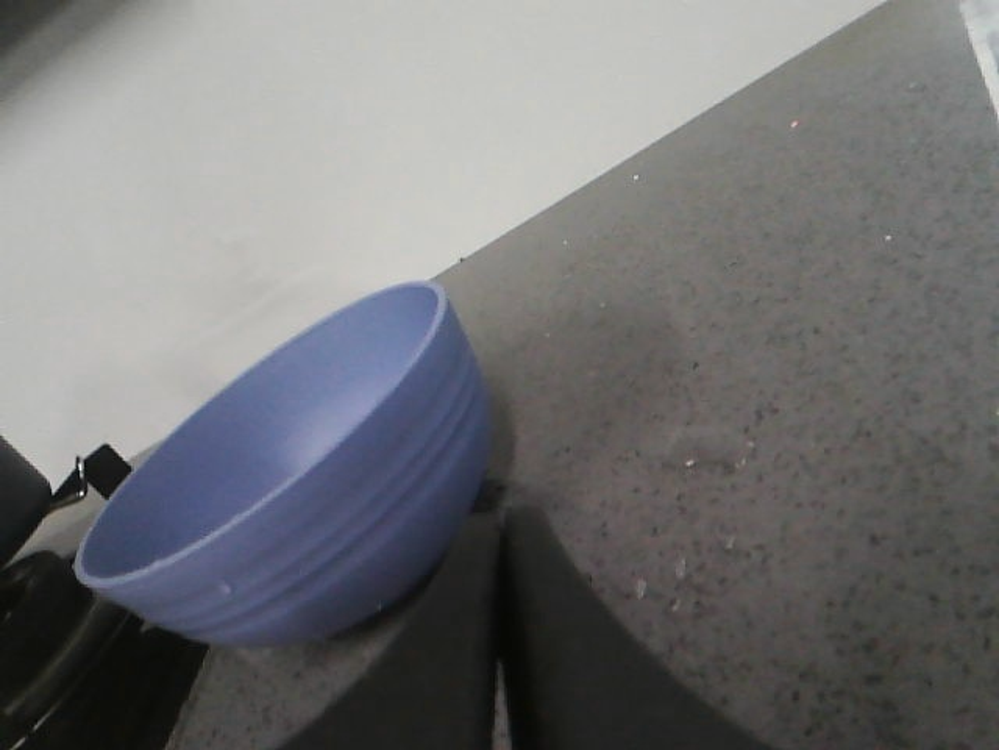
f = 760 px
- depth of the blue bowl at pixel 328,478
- ~202 mm.
